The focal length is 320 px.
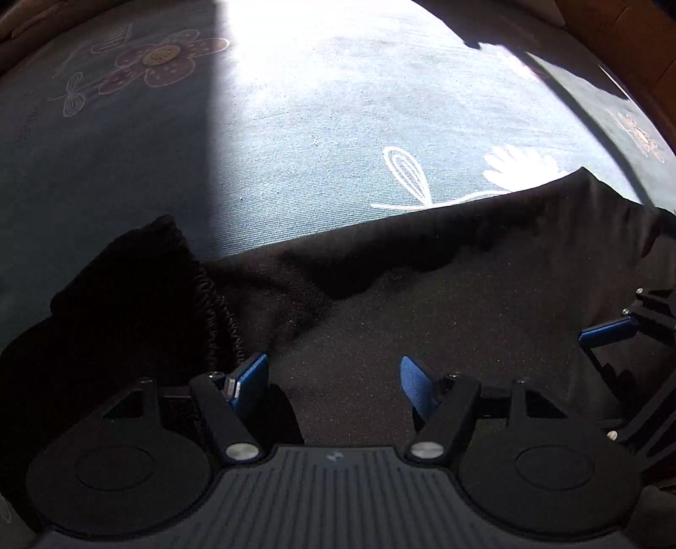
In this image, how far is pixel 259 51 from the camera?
11.43 inches

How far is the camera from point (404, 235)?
0.637 feet

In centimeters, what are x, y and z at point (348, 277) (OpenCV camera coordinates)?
(0.8, -0.4, 18.6)

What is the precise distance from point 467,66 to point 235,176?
36.2 centimetres

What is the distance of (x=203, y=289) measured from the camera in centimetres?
16.6

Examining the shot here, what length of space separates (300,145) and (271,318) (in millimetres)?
143

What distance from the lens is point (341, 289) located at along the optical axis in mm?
185

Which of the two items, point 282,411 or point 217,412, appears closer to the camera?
point 217,412

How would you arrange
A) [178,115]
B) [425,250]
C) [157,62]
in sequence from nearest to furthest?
[425,250] < [178,115] < [157,62]

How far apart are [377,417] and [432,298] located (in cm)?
7.9

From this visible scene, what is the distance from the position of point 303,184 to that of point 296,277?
3.08 inches

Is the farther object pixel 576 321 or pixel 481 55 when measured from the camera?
pixel 481 55

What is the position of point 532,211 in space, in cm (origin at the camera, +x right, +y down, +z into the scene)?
(17.4, -6.4, 23.2)

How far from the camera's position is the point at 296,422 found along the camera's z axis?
16.0 cm

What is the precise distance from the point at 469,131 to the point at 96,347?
36.5 centimetres

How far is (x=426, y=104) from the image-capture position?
28.1 centimetres

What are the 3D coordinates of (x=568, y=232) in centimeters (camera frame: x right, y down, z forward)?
(22.2, -4.9, 23.6)

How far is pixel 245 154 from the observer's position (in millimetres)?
225

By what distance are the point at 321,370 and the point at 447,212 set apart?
137 mm

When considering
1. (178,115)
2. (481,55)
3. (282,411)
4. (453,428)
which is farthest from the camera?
(481,55)

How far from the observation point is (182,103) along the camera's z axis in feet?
0.803

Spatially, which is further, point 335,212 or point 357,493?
point 335,212

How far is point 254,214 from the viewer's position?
8.09 inches
